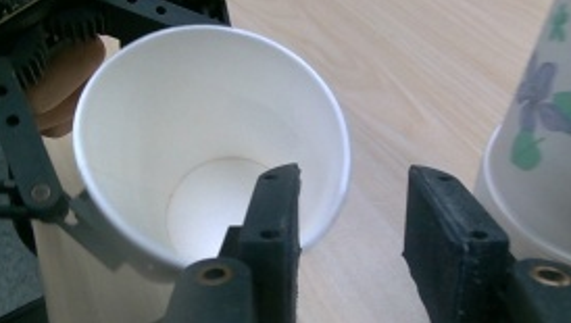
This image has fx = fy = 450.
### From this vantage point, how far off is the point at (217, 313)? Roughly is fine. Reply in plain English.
From where the picture was taken, the point at (217, 313) is about 6 centimetres away.

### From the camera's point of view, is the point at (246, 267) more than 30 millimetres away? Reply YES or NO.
YES

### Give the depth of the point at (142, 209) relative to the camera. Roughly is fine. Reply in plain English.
The point at (142, 209) has a depth from the camera of 14 centimetres.

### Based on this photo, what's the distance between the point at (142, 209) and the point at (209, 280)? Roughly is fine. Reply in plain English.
As the crow flies, the point at (142, 209) to the point at (209, 280) is 8 centimetres.

